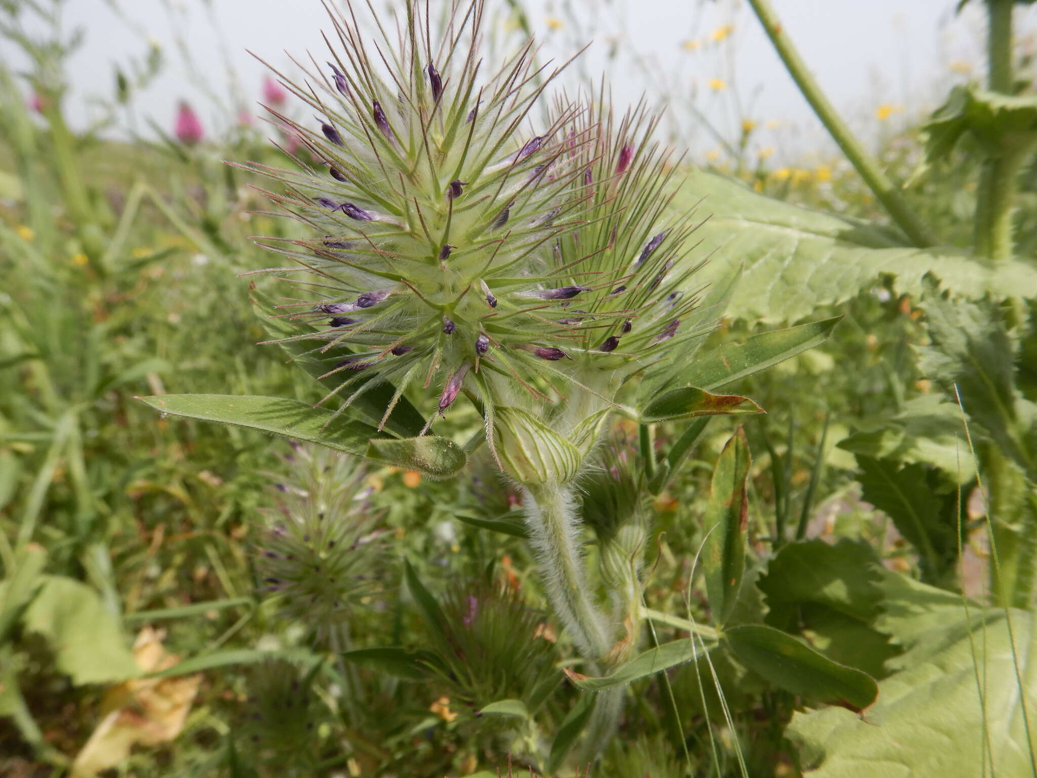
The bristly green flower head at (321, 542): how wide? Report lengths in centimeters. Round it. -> I'd put it at 2cm.
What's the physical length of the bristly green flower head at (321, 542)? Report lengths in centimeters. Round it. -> I'd guess 3cm.
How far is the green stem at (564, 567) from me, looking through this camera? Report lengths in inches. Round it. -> The green stem at (564, 567) sits about 4in away.
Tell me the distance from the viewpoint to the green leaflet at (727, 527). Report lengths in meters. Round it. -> Close to 0.12m.
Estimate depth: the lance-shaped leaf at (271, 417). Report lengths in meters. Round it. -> The lance-shaped leaf at (271, 417) sits about 0.10m away.
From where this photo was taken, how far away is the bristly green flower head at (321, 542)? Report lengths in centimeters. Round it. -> It's 15cm away.
